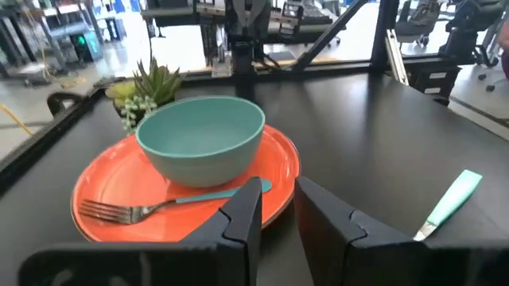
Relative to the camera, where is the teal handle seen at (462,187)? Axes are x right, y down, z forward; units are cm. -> [23.6, 4.9, 29.1]
